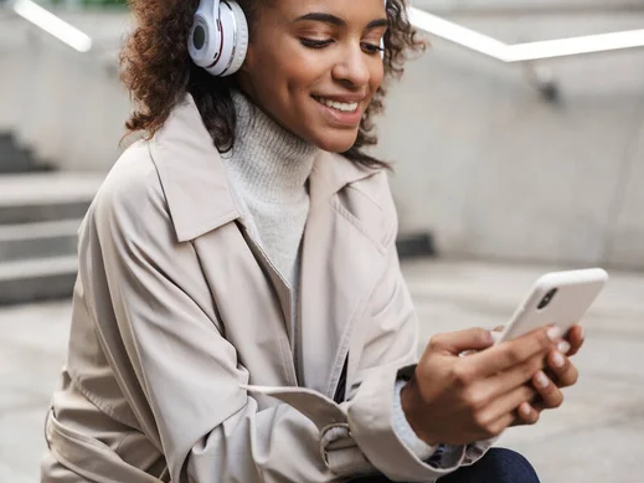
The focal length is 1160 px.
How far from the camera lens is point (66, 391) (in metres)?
1.96

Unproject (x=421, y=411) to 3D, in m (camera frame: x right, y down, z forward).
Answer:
(0.13, 0.22, 1.49)

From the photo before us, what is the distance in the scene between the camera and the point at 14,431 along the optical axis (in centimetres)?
376

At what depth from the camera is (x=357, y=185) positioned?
2.08 m

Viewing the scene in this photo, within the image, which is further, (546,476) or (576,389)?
(576,389)

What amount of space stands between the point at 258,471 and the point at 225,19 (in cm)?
68

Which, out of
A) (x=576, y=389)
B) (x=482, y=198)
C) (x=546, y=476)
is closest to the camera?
(x=546, y=476)

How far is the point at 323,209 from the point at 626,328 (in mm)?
3251

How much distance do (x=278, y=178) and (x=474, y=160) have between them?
544 cm

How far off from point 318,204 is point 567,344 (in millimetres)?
630

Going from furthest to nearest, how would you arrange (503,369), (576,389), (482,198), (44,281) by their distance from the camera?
(482,198), (44,281), (576,389), (503,369)

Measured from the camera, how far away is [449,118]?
7.44 m

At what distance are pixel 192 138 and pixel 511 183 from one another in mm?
5409

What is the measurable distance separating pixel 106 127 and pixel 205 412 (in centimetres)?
824

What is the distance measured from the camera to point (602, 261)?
6.59 m

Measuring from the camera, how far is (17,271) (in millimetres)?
6136

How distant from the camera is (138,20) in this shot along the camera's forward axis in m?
1.97

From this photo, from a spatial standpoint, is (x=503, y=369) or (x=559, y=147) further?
(x=559, y=147)

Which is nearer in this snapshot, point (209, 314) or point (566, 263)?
point (209, 314)

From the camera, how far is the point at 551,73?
685 cm

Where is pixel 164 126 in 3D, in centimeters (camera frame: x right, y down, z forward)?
(-25, -18, 185)

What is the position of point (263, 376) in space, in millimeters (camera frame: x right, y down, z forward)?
(-93, 215, 1838)

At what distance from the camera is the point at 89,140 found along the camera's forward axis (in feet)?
32.2
